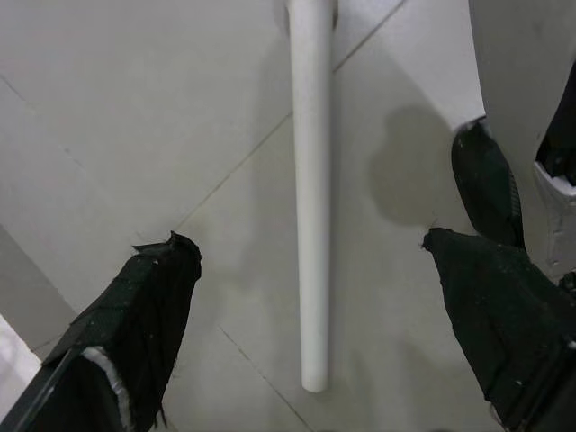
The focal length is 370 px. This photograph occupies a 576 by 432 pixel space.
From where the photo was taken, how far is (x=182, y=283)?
0.285ft

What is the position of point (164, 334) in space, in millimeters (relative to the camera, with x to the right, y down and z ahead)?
(-28, 26, 79)

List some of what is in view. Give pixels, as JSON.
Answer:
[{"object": "white tube", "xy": [310, 190]}]

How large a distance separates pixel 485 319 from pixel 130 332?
0.070 meters

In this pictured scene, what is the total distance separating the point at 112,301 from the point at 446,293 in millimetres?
77

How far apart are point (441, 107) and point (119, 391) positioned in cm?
40.6

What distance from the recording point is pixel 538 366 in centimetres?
6.4

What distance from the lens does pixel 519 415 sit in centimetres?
6.7

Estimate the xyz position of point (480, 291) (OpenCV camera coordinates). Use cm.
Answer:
(4.0, 1.6, 7.7)

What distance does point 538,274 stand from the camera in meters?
0.071

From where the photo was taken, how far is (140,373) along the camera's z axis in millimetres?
69

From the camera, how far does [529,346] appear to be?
0.066 m

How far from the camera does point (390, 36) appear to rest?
388 mm

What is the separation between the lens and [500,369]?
7.2 cm
